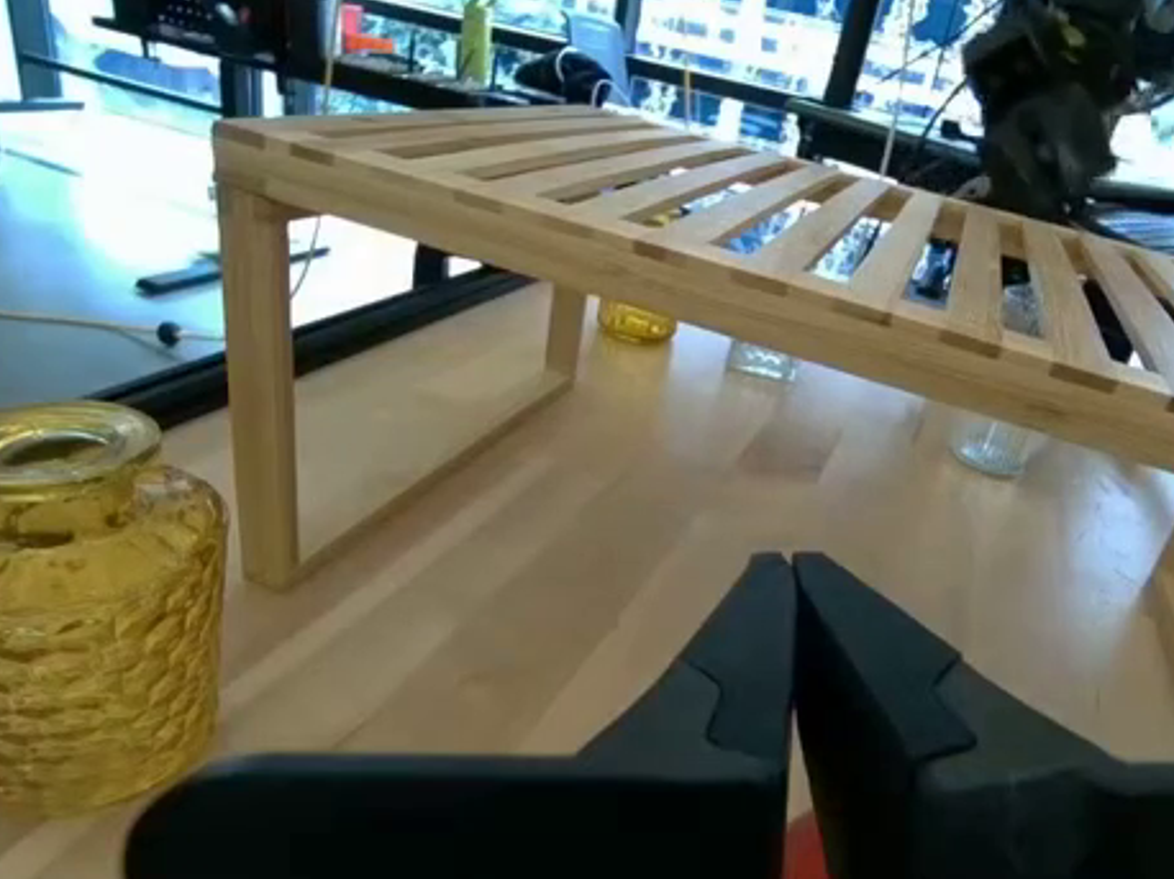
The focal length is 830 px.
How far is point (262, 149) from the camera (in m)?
0.23
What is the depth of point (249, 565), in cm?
30.8
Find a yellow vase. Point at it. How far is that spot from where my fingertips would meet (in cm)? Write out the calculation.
Where the fingertips would meet: pixel (784, 586), depth: about 11.0 cm
Yellow vase: pixel (52, 562), depth: about 19.3 cm
Ahead = object depth - fingertip depth = 19.3 - 11.0 = 8.3 cm
Right of the fingertips: about -16.4 cm
Down from the fingertips: about 0.9 cm
Distance = sqrt(ahead^2 + right^2 + down^2) = sqrt(8.3^2 + (-16.4)^2 + 0.9^2) = 18.4 cm
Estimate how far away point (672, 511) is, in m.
0.42
